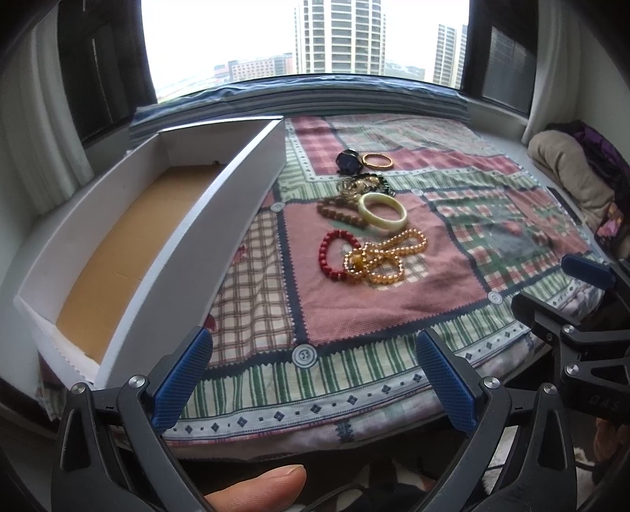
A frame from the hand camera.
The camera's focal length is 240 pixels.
Input: Find the depth of the spot at pixel 210,80. In cm, please.
Output: It's about 62.0 centimetres away.
Input: What's the difference between how far the dark watch located at 349,160 is and how far the long white box located at 130,252 is from the camera? In cm, please.
Output: About 9.6 centimetres further away.
Input: The spot at pixel 462,204 or the patchwork cloth located at 354,307: which one is farther away from the camera?
Output: My answer is the spot at pixel 462,204.
Input: Give the depth of the spot at pixel 396,216 relative to the camera. In cm, please.
Output: I'd estimate 34.8 centimetres.
Input: How far away from the viewer does the spot at pixel 134,333 sit? In cm, please.
Output: Depth: 13.7 centimetres.
Input: Estimate, in the real 3D scene, the distance from the long white box located at 130,252 to the patchwork cloth located at 354,307. In cm, please.
Output: 34.9 centimetres
